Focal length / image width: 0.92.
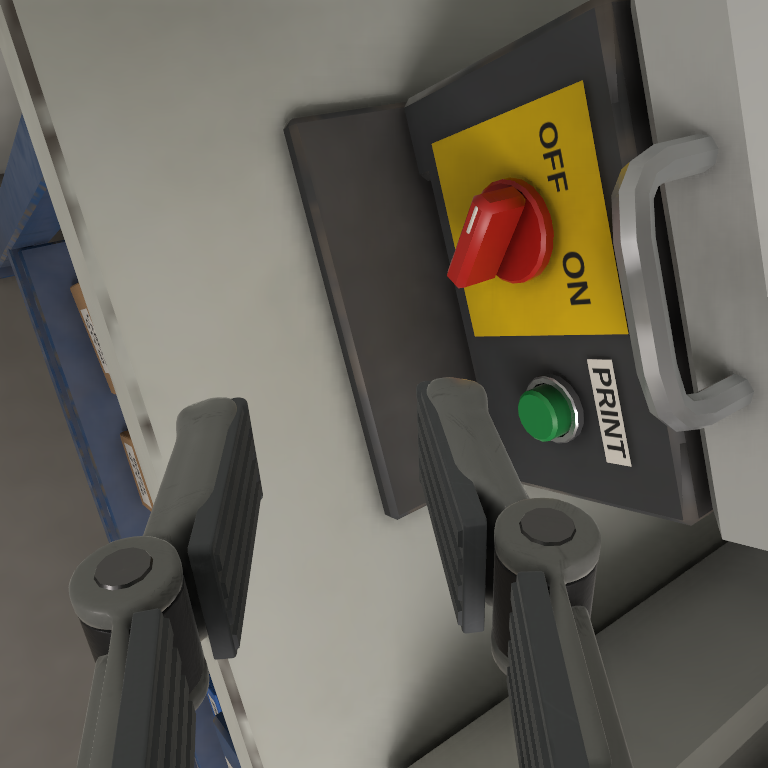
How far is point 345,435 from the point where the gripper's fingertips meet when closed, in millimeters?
220

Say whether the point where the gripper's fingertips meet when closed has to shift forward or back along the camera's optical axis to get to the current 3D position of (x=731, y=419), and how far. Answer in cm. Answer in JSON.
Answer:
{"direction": "forward", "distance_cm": 11.3}

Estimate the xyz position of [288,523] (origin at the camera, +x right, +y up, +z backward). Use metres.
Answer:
(-0.046, -0.067, -0.341)

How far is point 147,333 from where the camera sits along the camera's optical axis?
0.994ft

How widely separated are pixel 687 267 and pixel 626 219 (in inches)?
1.95

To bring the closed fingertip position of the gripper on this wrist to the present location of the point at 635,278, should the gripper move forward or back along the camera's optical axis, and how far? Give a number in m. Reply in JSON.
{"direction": "forward", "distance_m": 0.075}

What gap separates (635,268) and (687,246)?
0.045m

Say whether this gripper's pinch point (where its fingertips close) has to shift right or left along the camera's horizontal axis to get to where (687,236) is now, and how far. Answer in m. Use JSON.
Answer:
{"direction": "right", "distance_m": 0.111}

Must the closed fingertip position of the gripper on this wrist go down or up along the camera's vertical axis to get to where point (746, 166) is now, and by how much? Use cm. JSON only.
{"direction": "up", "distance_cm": 8.5}

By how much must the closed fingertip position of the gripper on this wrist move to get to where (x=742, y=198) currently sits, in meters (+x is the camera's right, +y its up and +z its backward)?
(0.120, 0.076, -0.085)

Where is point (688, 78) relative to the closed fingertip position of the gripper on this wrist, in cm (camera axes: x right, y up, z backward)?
(10.4, 11.4, -8.8)

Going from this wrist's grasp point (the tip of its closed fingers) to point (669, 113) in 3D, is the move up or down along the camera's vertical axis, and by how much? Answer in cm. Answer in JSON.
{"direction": "up", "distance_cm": 10.7}

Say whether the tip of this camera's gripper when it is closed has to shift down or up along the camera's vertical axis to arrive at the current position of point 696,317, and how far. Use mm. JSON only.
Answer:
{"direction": "up", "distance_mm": 42}

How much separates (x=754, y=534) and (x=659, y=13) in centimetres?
18.0

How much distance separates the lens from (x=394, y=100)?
0.360m

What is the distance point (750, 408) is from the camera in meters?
0.241

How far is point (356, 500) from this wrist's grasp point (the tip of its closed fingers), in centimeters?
22.9

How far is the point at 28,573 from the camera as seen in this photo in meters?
1.083

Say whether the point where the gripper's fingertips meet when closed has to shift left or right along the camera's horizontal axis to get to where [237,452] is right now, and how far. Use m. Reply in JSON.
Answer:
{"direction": "left", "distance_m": 0.018}

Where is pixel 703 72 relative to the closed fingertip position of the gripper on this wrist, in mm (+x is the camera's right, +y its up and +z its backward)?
(107, 114, -83)
